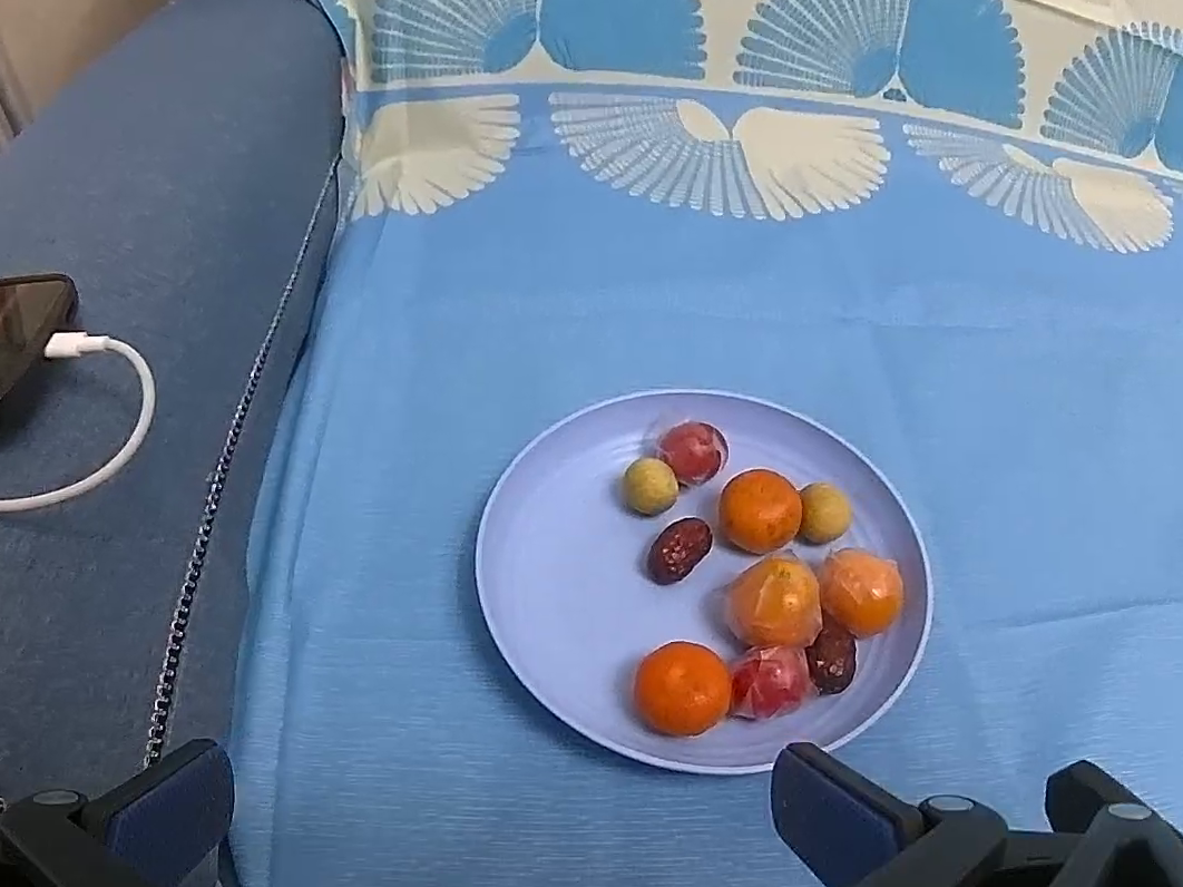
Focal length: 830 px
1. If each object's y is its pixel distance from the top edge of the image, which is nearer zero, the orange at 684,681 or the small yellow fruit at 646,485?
The small yellow fruit
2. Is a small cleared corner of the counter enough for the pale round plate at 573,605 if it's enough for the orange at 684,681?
No
